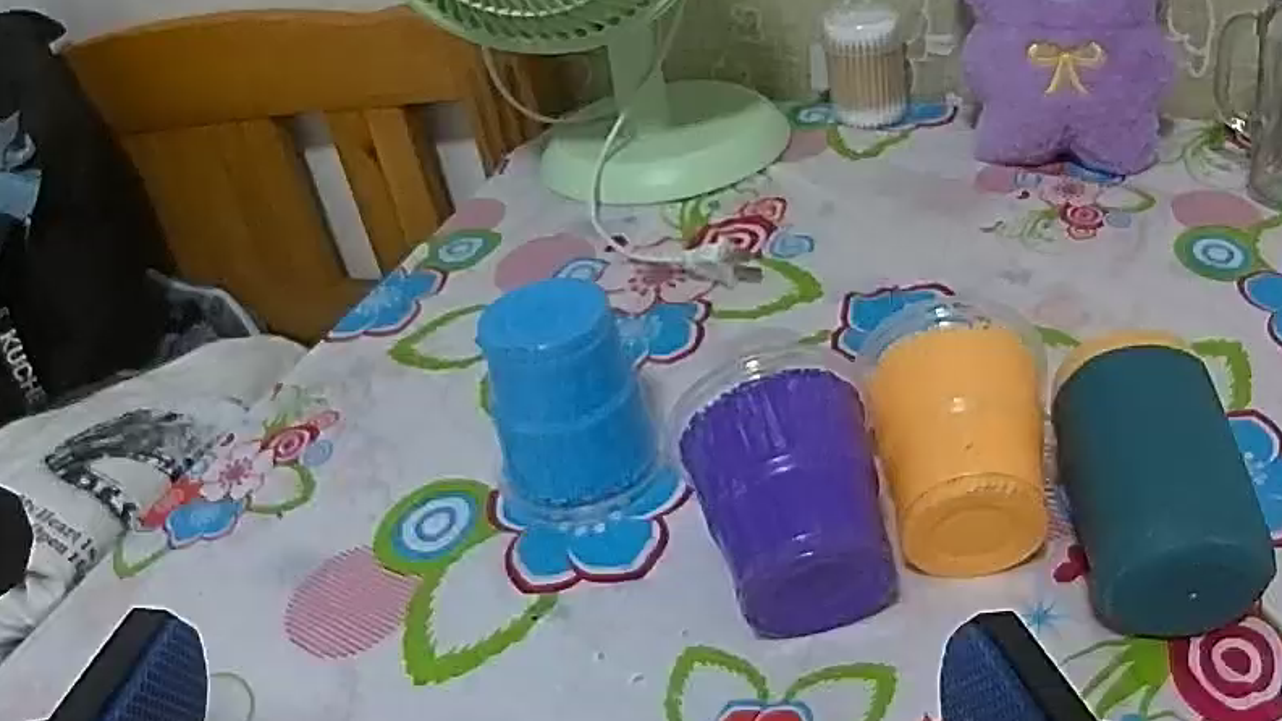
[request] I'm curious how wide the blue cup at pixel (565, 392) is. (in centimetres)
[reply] Roughly 5.9 cm
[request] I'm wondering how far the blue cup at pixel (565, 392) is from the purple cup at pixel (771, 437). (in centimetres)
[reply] Roughly 8.8 cm
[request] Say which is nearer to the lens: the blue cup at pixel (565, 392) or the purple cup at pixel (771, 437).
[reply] The purple cup
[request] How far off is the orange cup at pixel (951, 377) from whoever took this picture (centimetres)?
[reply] Roughly 33.0 cm
